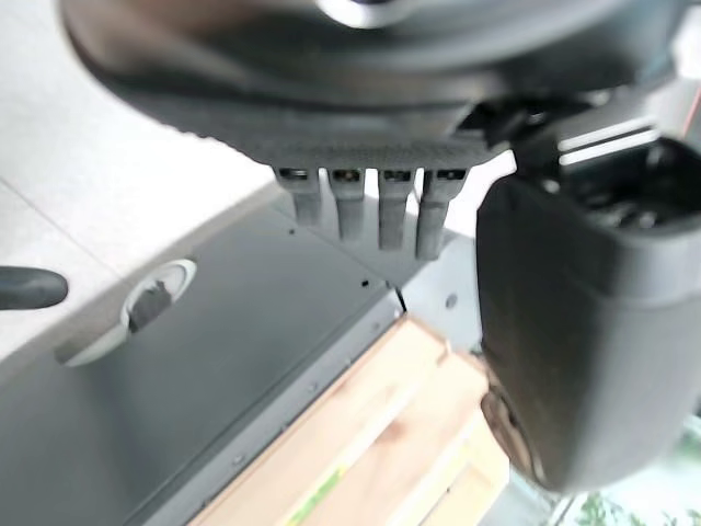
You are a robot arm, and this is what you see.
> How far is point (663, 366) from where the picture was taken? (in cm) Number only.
5.7
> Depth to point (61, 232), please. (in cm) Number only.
47.5
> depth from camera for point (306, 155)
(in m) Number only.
0.074
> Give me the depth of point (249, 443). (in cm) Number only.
31.3
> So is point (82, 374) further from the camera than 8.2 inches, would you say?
yes
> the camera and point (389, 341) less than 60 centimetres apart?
yes
